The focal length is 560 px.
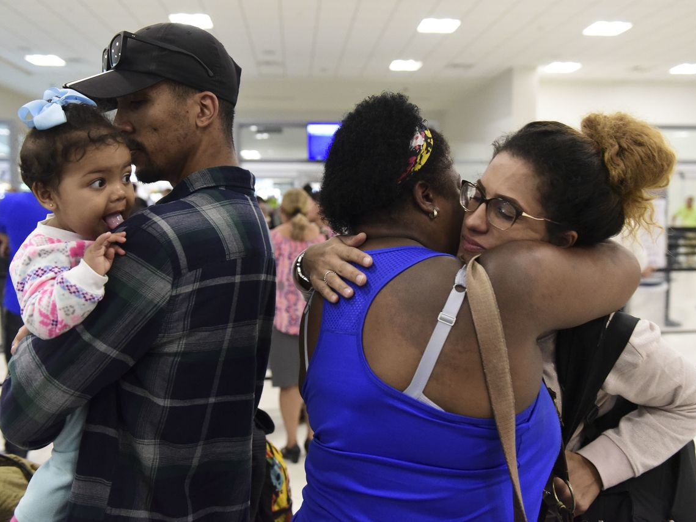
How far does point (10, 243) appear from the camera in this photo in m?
3.26

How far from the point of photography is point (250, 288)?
1.11 meters

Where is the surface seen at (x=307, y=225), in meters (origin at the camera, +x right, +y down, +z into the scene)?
(-0.29, -0.26, 4.05)

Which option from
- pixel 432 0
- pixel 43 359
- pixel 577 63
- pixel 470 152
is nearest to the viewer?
pixel 43 359

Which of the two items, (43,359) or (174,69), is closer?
(43,359)

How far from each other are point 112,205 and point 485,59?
10.6 m

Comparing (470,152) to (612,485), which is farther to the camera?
(470,152)

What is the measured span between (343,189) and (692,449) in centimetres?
98

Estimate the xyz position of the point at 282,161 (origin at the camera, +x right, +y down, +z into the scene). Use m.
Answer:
(-0.94, -1.44, 7.99)

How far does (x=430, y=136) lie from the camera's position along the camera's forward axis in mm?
1064

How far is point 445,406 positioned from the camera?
90 centimetres

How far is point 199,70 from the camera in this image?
3.82ft

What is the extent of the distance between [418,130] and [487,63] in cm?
1081

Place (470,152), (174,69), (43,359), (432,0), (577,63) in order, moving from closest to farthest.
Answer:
(43,359) < (174,69) < (432,0) < (577,63) < (470,152)

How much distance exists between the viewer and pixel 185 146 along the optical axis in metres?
1.20

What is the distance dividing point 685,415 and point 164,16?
29.2ft

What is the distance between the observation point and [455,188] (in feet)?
3.77

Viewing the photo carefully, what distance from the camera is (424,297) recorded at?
2.94ft

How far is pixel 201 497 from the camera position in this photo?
108cm

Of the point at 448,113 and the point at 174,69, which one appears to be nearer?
the point at 174,69

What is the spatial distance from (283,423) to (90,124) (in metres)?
3.76

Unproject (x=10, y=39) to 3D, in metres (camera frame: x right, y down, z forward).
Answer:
(-5.79, -3.80, 9.45)

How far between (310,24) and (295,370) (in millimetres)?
6445
